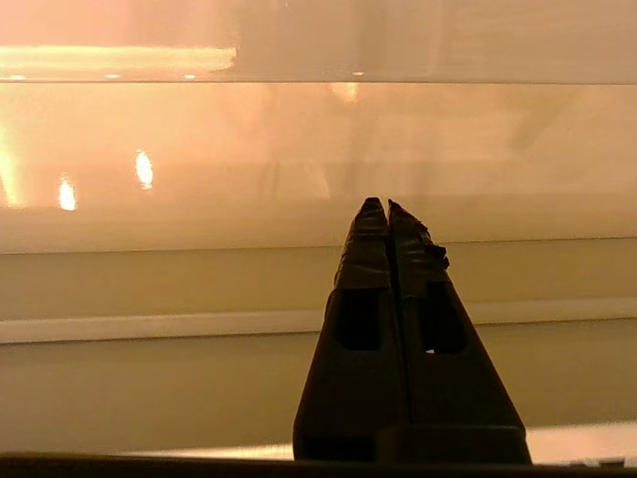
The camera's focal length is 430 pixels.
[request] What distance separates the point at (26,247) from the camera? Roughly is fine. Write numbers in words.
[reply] twenty-four centimetres
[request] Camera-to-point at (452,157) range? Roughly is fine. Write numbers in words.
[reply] twenty-two centimetres
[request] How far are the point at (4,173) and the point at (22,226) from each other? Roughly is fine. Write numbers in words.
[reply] three centimetres
